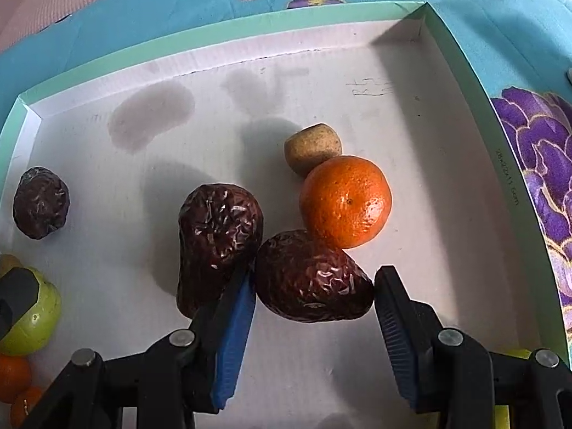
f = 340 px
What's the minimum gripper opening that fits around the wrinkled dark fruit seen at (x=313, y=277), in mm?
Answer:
approximately 40 millimeters
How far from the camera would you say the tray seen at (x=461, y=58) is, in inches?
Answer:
approximately 6.0 inches
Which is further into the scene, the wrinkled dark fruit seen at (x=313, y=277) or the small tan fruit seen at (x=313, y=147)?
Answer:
the small tan fruit
